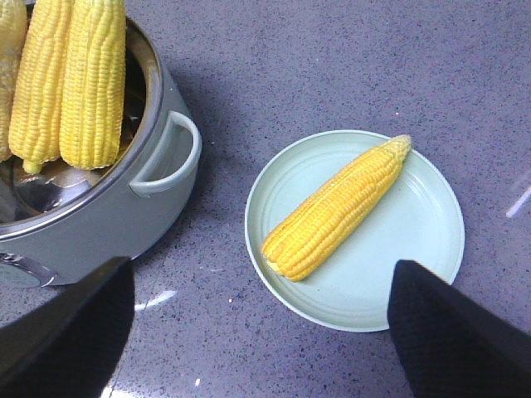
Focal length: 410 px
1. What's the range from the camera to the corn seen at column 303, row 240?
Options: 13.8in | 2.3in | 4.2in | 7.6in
13.8in
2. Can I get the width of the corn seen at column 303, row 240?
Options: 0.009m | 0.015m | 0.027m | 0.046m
0.046m
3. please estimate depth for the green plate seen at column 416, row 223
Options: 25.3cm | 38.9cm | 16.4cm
38.9cm
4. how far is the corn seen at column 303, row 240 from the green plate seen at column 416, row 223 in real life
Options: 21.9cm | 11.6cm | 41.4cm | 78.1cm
11.6cm
